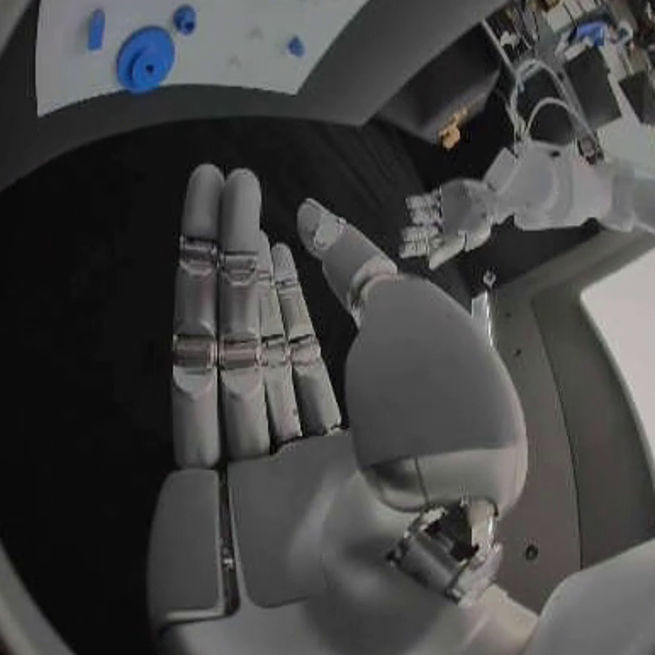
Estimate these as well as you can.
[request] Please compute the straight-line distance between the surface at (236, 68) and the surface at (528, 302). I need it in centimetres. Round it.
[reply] 267 cm
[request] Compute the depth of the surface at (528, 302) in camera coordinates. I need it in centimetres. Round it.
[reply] 177 cm
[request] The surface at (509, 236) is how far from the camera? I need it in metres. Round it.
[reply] 1.97 m
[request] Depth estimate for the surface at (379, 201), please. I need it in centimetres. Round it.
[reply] 144 cm
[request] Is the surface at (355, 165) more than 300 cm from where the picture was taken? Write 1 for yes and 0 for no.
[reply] 0
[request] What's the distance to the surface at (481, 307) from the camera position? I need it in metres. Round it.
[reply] 2.39 m
